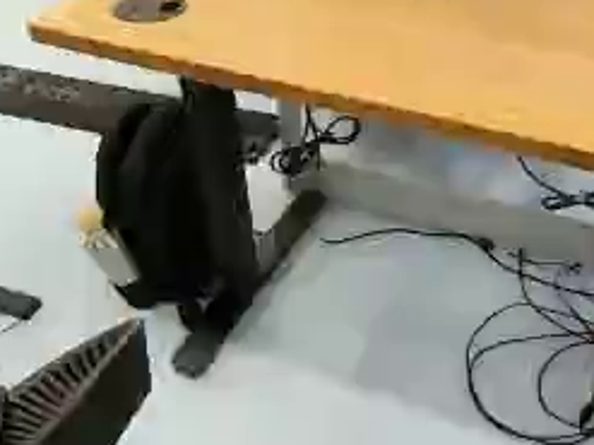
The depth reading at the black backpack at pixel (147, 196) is 41.7 inches.
